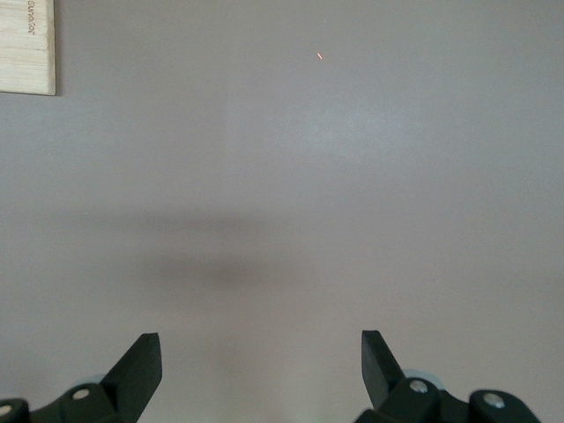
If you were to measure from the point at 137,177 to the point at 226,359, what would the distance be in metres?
0.352

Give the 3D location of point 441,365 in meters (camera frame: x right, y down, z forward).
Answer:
(0.280, 0.272, 0.603)

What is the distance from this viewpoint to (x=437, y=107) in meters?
0.543

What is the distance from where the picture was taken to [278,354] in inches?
23.72

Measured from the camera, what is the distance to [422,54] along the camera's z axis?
53.2 cm

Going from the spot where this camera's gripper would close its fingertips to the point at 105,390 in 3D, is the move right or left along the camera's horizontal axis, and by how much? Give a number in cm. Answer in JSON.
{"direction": "left", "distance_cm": 4.8}

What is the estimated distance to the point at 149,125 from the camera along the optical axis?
0.549 metres

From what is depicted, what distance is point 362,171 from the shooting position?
21.96 inches

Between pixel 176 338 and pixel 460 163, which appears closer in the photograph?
pixel 460 163

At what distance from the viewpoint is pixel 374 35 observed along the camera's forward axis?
0.528m

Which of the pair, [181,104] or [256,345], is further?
[256,345]

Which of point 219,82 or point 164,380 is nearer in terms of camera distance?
point 219,82

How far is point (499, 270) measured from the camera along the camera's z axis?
579 mm

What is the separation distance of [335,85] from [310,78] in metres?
0.041

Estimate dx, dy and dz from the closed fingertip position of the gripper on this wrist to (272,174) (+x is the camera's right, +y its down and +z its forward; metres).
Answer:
(-0.008, -0.122, 0.395)

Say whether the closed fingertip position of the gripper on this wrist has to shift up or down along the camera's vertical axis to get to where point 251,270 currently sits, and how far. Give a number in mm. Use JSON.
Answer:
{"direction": "down", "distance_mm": 39}

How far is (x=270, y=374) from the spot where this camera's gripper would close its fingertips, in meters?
0.500

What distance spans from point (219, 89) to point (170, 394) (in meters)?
0.541

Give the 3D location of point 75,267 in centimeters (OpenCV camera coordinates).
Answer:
(-35.9, 9.4, 58.1)

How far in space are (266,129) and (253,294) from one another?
27.8 cm

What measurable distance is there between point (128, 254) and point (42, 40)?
1.155 feet

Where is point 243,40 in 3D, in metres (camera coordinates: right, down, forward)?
(-0.063, -0.270, 0.531)

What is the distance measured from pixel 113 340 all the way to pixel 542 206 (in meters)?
0.772

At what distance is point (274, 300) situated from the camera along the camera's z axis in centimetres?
58.9

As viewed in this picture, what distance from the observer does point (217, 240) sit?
0.575m
